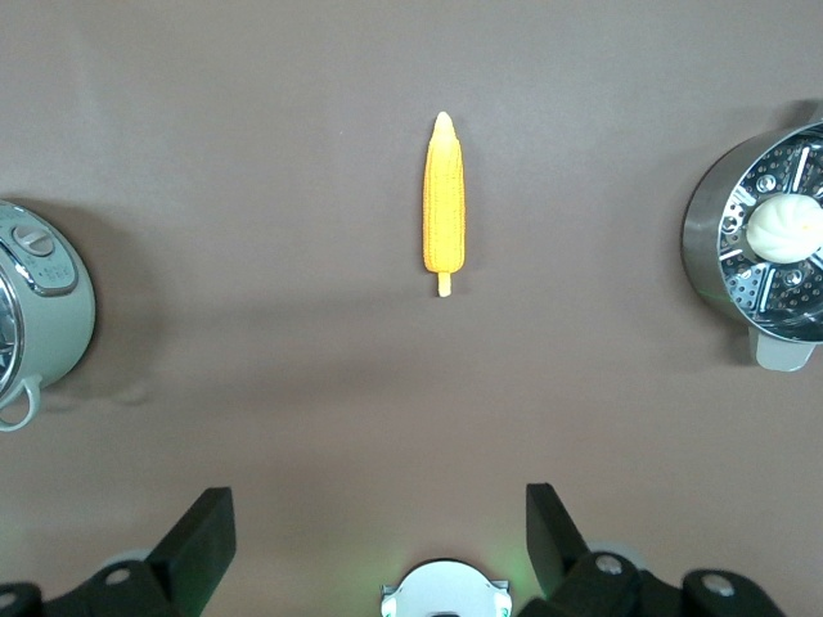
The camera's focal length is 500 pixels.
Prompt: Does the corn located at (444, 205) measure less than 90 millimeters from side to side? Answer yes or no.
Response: Yes

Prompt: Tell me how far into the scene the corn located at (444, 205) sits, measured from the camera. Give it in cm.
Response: Approximately 56.2 centimeters

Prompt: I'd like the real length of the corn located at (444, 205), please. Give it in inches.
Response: Approximately 8.3 inches

